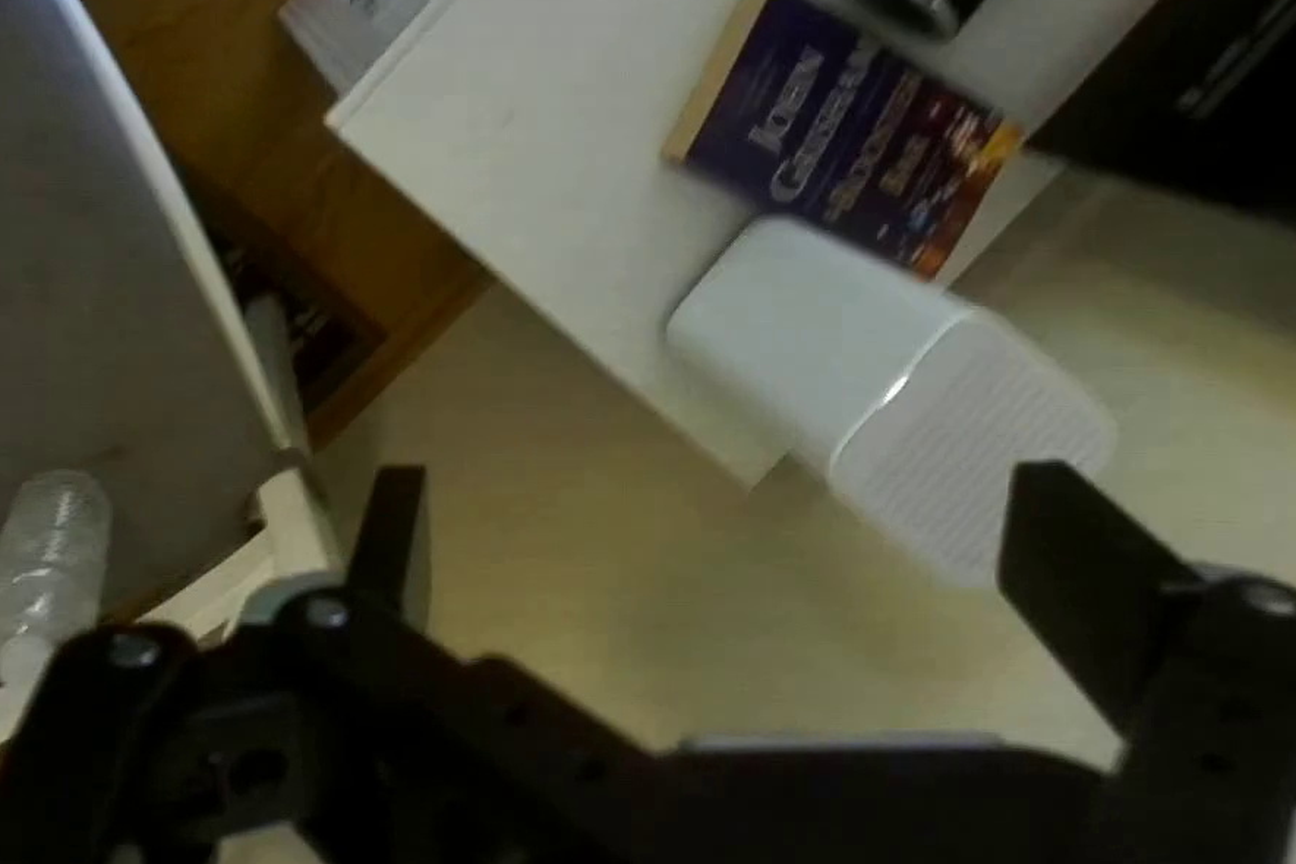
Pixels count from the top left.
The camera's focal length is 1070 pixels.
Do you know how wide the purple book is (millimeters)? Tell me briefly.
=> Close to 99 millimeters.
